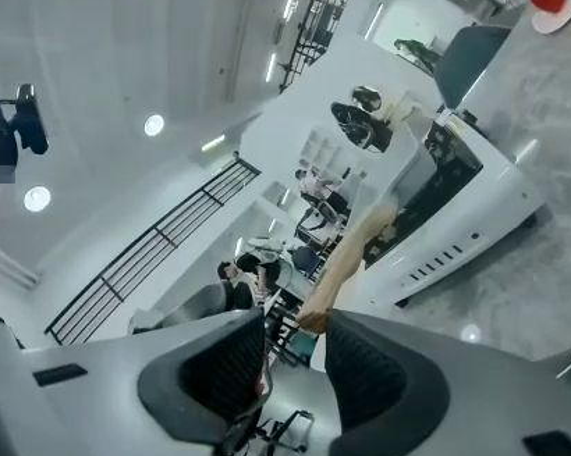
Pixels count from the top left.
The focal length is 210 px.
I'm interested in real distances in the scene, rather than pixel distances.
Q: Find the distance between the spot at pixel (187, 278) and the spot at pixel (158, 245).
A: 0.9 meters
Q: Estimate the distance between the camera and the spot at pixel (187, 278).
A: 3.8 meters
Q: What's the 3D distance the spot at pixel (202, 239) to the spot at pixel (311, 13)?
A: 5.8 meters
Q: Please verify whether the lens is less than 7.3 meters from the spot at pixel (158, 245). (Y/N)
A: Y
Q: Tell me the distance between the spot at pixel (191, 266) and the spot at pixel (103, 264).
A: 1.8 meters
